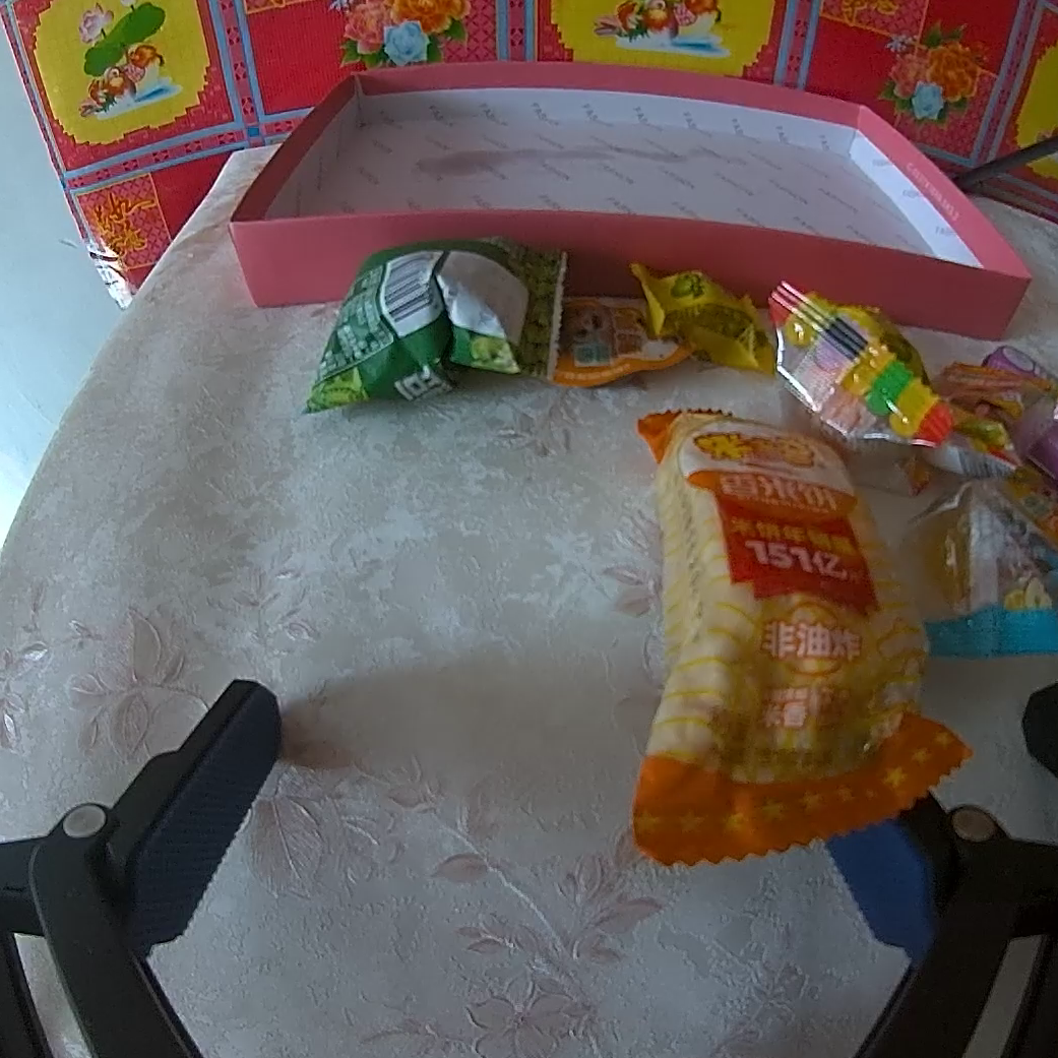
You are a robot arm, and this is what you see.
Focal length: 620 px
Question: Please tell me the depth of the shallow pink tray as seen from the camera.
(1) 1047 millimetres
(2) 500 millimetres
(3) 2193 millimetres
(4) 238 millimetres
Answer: (4) 238 millimetres

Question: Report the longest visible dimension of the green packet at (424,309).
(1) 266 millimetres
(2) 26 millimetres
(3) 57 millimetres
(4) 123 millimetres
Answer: (3) 57 millimetres

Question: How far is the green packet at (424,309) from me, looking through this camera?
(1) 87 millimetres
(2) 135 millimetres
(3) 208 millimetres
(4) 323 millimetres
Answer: (2) 135 millimetres

